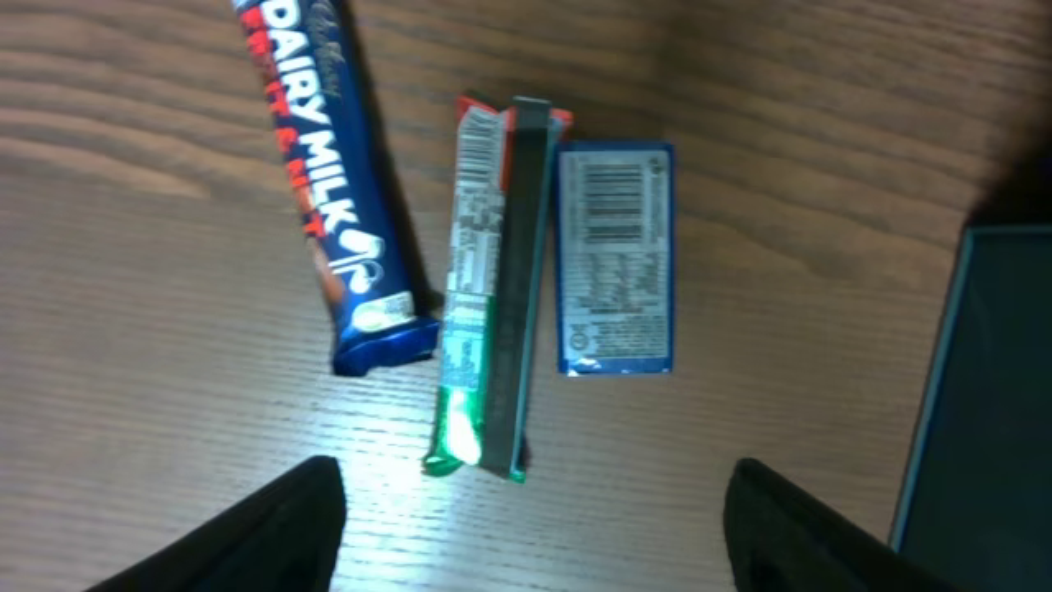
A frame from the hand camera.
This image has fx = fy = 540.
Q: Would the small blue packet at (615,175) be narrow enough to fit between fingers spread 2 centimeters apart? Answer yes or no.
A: no
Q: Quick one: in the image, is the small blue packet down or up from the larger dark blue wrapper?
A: down
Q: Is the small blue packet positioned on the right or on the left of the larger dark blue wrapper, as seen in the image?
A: right
